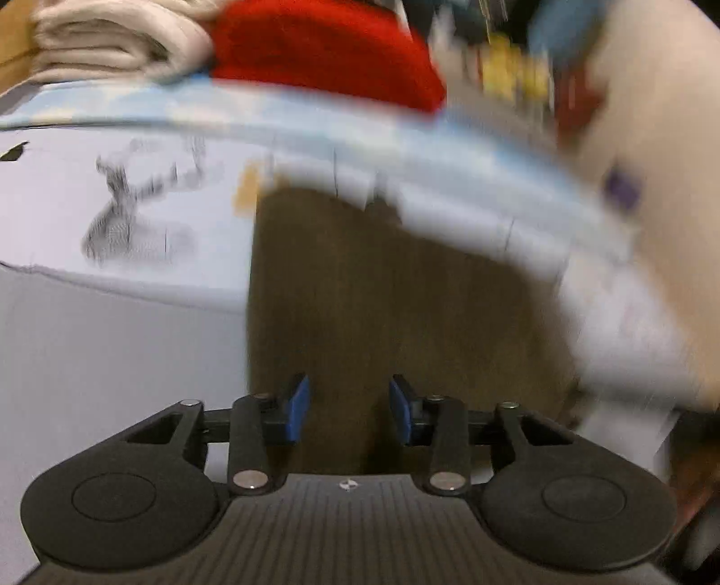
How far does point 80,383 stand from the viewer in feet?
0.567

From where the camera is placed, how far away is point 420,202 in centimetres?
47.8

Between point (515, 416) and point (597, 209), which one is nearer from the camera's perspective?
point (515, 416)

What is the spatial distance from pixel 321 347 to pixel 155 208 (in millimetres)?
256

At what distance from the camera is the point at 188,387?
0.206 meters

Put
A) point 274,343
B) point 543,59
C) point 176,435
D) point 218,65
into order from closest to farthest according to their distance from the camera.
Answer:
point 176,435
point 274,343
point 218,65
point 543,59

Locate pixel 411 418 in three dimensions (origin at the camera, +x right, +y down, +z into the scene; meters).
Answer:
(0.019, 0.037, 0.099)

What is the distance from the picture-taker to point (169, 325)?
9.04 inches

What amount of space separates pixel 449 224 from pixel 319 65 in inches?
19.10

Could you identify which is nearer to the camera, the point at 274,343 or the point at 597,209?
the point at 274,343

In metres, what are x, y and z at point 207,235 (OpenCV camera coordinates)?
(-0.141, -0.065, 0.303)

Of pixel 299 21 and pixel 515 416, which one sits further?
pixel 299 21

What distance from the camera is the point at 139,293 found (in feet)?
0.777

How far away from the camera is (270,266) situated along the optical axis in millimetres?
209

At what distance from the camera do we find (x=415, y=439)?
0.096 meters

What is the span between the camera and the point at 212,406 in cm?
20.3

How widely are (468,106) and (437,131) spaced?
2.022ft

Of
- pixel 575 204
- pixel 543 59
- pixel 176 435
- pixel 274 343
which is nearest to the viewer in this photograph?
pixel 176 435

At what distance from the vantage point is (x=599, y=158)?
45.25 inches

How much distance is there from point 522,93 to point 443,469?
1.624 meters

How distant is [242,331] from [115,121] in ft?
1.555

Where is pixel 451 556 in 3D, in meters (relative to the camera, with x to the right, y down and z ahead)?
(0.016, 0.041, 0.040)

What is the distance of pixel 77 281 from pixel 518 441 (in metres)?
0.320
